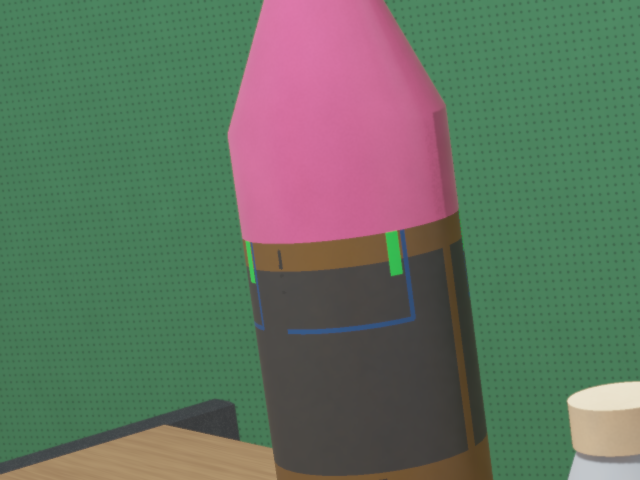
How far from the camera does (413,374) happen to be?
2.024 feet

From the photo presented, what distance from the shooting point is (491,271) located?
3.063 m

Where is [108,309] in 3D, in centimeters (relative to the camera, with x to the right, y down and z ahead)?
(-39.1, 12.9, 342.5)

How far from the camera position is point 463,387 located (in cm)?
63.1

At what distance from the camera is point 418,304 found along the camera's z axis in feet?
2.020

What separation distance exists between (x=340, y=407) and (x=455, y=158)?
2452 millimetres

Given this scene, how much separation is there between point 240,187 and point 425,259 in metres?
0.068

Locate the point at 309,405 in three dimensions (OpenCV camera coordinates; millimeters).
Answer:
(-4, 56, 623)

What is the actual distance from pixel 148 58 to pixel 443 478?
2.709 m

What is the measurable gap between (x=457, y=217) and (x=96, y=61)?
9.030ft

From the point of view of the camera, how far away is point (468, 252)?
307.5cm

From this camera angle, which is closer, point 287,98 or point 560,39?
point 287,98

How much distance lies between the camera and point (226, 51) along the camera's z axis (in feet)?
10.525

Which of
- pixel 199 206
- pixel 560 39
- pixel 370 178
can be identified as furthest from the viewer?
pixel 199 206

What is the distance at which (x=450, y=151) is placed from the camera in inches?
24.96

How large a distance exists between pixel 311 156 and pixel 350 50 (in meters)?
0.038

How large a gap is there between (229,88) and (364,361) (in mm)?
2629

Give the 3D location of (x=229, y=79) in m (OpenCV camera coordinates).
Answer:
(-0.157, -0.279, 3.216)

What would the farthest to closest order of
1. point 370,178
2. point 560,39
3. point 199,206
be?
point 199,206, point 560,39, point 370,178

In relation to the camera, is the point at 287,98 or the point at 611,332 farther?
the point at 611,332

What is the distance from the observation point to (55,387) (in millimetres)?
3515

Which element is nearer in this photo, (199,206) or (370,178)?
(370,178)

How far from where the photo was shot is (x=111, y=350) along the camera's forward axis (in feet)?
11.287
